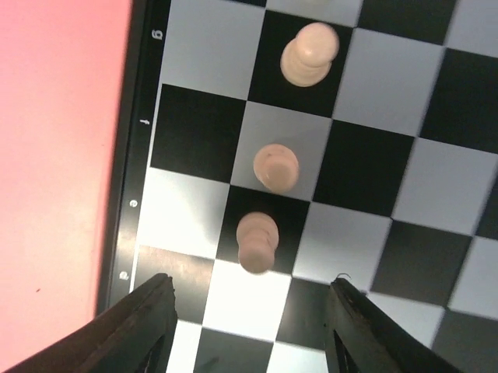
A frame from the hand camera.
Q1. In the image from the wrist camera, what shift lines the gripper up on the board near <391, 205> (meters)? Leave out the unit. Use signs: + is right and up.
A1. +0.052, +0.015

Q2. to get to the white square near <246, 302>, which way does the gripper go and how far on each axis
Answer in meters. Leave out the unit. Use signs: + is right and up and forward.
A2. -0.003, -0.026, +0.021

Q3. I need the approach-axis distance from the fingertips to the board. Answer in meters. Leave out the unit.
A3. 0.030

